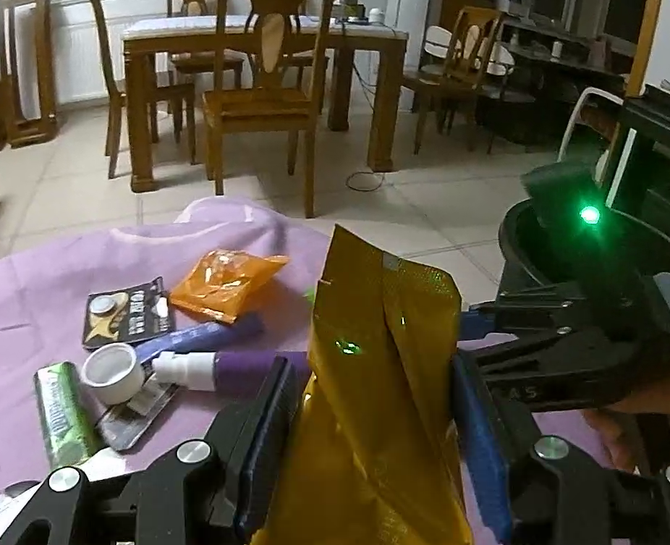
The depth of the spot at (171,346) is 0.256 meters.
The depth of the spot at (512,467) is 0.069 meters.
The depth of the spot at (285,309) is 0.303 meters.
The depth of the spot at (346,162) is 2.477 meters.
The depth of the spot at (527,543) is 0.061 meters.
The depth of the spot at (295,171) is 2.293 meters.
